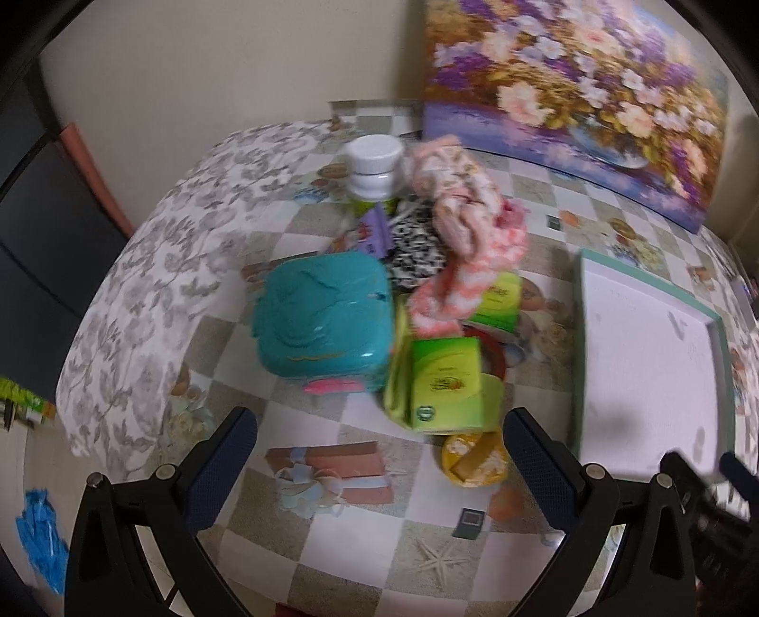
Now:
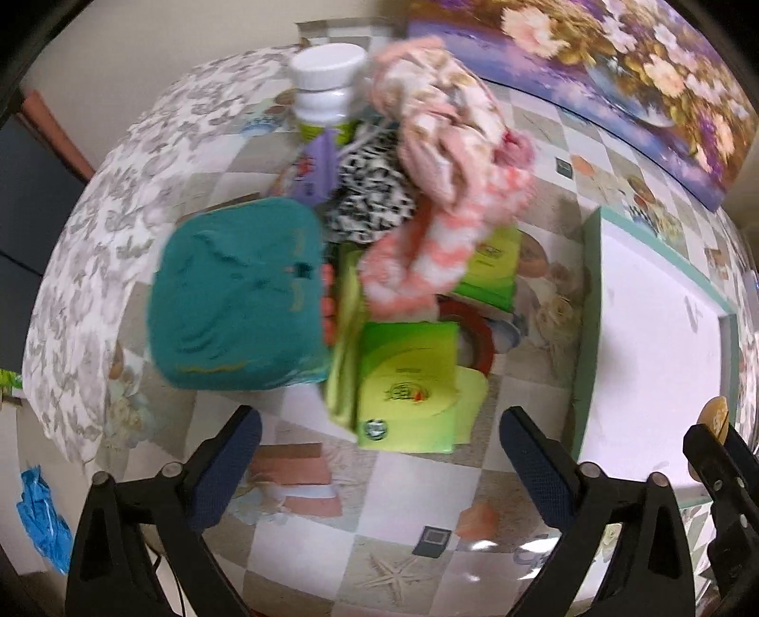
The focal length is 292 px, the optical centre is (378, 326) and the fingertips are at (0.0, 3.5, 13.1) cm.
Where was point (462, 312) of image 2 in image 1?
[480, 336]
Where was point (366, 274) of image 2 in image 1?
[413, 308]
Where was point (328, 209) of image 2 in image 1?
[385, 262]
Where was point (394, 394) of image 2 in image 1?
[438, 386]
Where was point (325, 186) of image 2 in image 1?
[383, 246]
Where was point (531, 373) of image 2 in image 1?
[536, 381]
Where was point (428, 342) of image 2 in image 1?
[460, 350]
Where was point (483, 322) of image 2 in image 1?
[497, 344]
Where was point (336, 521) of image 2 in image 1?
[387, 508]
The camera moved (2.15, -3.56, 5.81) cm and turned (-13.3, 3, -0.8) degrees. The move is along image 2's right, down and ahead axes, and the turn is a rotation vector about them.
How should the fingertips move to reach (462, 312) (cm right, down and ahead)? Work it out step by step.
In image 1: (480, 336)
Lens distortion: small
Without the rotation = (480, 336) rotated by (13.3, -3, 0.8) degrees = (465, 269)
Parallax in y = 269 − 312 = -43 px
Pixels from centre = 269 − 326 = -57 px
Depth = (focal length × move down − pixels from centre × move ahead) / parallax = (292 × (-3.56) − (-57) × 5.81) / (-43) = (-1039.52 − (-331.17)) / (-43) = -708.35 / (-43) = 16.5 cm
Right of the camera ≈ 4.9 cm
Down from the camera ≈ -0.8 cm
From the fingertips = (right, down, depth) − fingertips = (4.9, -0.8, 16.5) − (0.0, 3.5, 13.1) = (4.9, -4.3, 3.4) cm
Is that point where the fingertips would close? no
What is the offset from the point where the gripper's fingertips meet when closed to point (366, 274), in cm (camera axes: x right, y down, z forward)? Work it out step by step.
In image 1: (413, 308)
Lens distortion: small
Without the rotation = (413, 308) rotated by (13.3, -3, 0.8) degrees = (399, 238)
Parallax in y = 238 − 274 = -36 px
Pixels from centre = 238 − 326 = -88 px
Depth = (focal length × move down − pixels from centre × move ahead) / parallax = (292 × (-3.56) − (-88) × 5.81) / (-36) = (-1039.52 − (-511.28)) / (-36) = -528.24 / (-36) = 14.7 cm
Right of the camera = (x − centre x) × depth / focal length = (366 − 378) × 14.7 / 292 = -0.6 cm
Down from the camera = (y − centre y) × depth / focal length = (274 − 326) × 14.7 / 292 = -2.6 cm
From the fingertips = (right, down, depth) − fingertips = (-0.6, -2.6, 14.7) − (0.0, 3.5, 13.1) = (-0.6, -6.1, 1.6) cm
Is that point where the fingertips would close? no
